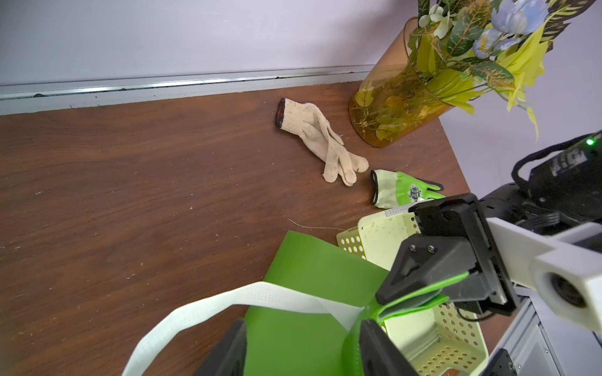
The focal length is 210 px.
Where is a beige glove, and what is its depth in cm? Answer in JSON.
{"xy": [299, 118], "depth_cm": 41.6}
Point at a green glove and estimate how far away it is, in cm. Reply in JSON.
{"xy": [400, 190], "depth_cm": 46.8}
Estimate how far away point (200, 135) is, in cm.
34.9
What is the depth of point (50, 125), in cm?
27.6
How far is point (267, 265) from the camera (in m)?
0.34
